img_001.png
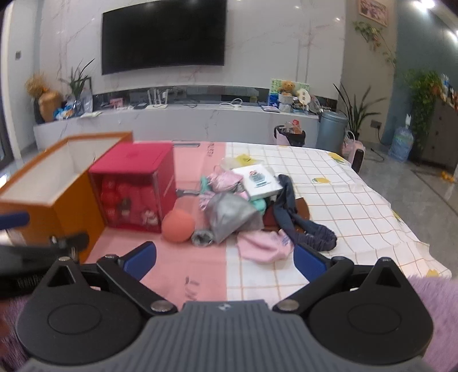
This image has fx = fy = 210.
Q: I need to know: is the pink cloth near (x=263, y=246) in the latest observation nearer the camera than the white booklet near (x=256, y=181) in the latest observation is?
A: yep
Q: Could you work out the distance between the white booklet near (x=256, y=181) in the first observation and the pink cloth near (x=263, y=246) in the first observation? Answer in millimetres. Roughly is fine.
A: ~144 mm
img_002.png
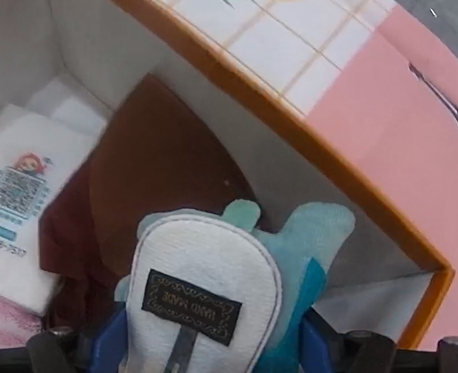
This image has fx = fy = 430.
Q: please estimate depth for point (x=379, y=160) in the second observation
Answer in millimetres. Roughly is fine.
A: ~271 mm
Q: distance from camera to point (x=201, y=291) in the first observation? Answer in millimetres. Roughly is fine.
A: ~254 mm
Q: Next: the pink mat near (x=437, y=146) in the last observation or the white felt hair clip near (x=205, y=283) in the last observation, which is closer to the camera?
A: the white felt hair clip
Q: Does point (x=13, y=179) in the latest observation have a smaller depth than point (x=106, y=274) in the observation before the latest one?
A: nope
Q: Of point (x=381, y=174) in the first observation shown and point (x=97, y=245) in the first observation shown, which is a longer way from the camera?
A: point (x=381, y=174) in the first observation shown
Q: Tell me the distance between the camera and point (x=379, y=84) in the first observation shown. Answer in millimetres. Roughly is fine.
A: ~1648 mm
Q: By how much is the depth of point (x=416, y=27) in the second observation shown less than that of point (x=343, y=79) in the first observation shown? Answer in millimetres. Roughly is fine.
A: 1363 mm
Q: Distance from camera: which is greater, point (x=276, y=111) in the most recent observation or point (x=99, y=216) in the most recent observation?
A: point (x=99, y=216) in the most recent observation
